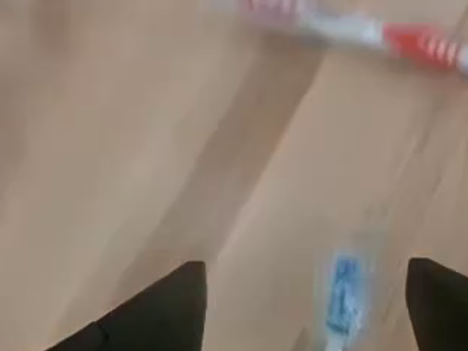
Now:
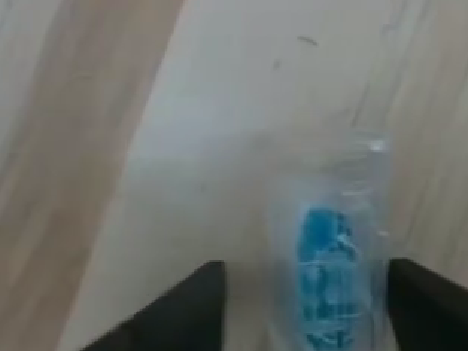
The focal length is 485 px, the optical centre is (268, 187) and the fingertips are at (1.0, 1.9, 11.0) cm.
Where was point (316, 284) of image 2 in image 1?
[338, 296]
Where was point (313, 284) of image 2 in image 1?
[337, 296]
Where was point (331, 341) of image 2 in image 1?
[342, 327]
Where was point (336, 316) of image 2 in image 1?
[347, 314]
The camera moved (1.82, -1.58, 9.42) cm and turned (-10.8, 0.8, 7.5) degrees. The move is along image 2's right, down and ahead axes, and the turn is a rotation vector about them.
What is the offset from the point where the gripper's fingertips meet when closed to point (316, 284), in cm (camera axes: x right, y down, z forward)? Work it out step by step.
In image 1: (338, 296)
Lens distortion: small
With the camera's turn undone = (338, 296) rotated by (10.8, -0.8, -7.5) degrees = (337, 194)
Shift in y = 194 − 284 = -90 px
Pixels from centre = 194 − 187 = 7 px
Depth = (focal length × move down − pixels from centre × move ahead) ÷ shift = (485 × (-1.58) − 7 × 9.42) ÷ (-90) = (-766.3 − 65.94) ÷ (-90) = -832.24 ÷ (-90) = 9.2 cm
Right of the camera = (x − centre x) × depth ÷ focal length = (316 − 268) × 9.2 ÷ 485 = 0.9 cm
Down from the camera = (y − centre y) × depth ÷ focal length = (284 − 187) × 9.2 ÷ 485 = 1.8 cm
From the fingertips = (right, down, depth) − fingertips = (0.9, 1.8, 9.2) − (1.0, 1.9, 11.0) = (-0.1, -0.1, -1.8) cm
Between the fingers? yes
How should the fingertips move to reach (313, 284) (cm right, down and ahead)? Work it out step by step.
In image 1: (337, 296)
Lens distortion: small
With the camera's turn undone = (337, 296) rotated by (10.8, -0.8, -7.5) degrees = (336, 194)
Shift in y = 194 − 284 = -90 px
Pixels from centre = 194 − 187 = 7 px
Depth = (focal length × move down − pixels from centre × move ahead) ÷ shift = (485 × (-1.58) − 7 × 9.42) ÷ (-90) = (-766.3 − 65.94) ÷ (-90) = -832.24 ÷ (-90) = 9.2 cm
Right of the camera = (x − centre x) × depth ÷ focal length = (313 − 268) × 9.2 ÷ 485 = 0.9 cm
Down from the camera = (y − centre y) × depth ÷ focal length = (284 − 187) × 9.2 ÷ 485 = 1.8 cm
From the fingertips = (right, down, depth) − fingertips = (0.9, 1.8, 9.2) − (1.0, 1.9, 11.0) = (-0.1, -0.1, -1.8) cm
Between the fingers? yes
